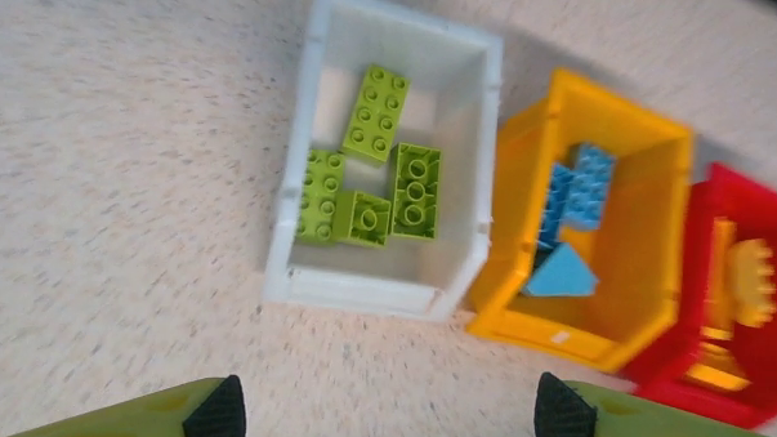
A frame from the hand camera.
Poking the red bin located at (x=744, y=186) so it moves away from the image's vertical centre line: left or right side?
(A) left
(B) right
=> A
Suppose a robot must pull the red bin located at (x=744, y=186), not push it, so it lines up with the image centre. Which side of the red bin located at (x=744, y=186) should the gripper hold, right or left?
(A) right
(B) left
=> B
